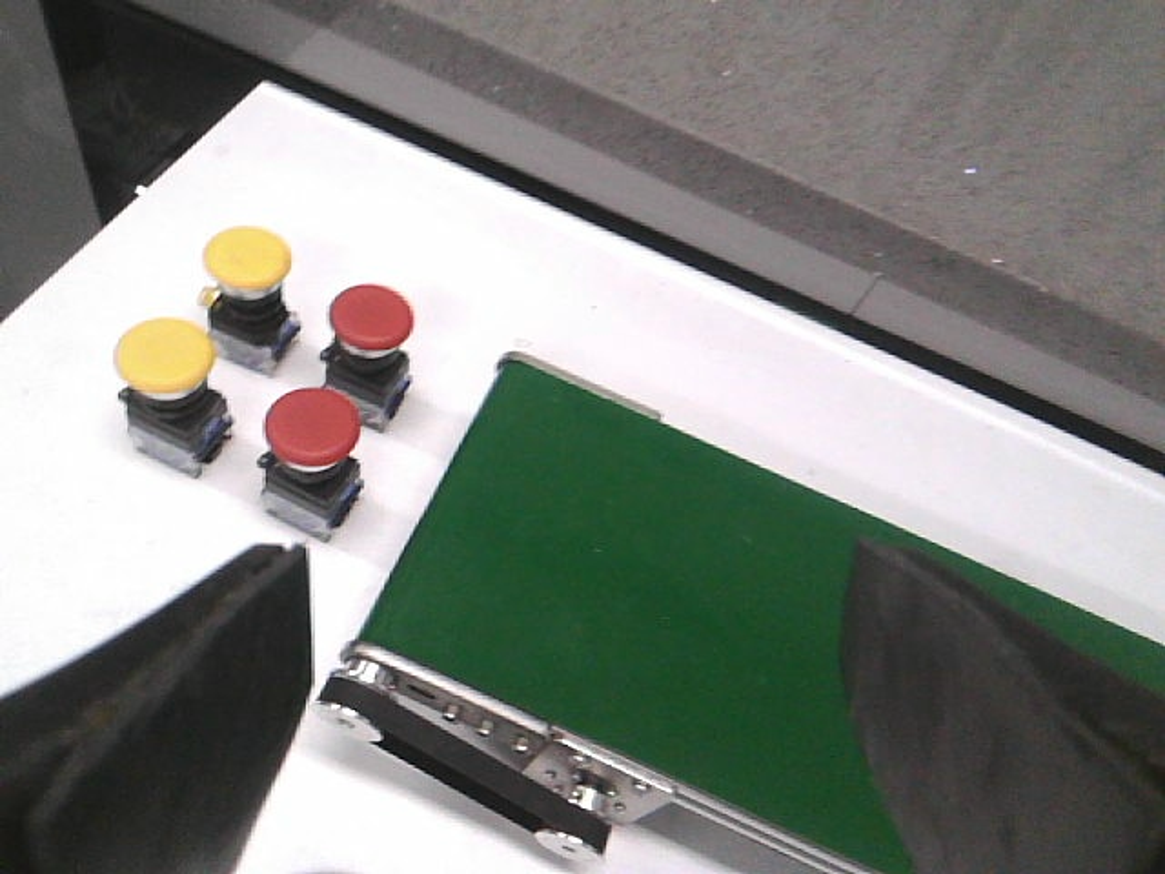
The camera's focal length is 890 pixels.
To reach the horizontal middle of the picture, the yellow button at (164, 355) must slide right.
To bring the red button at (314, 423) to the horizontal middle of the image, push it to the right.
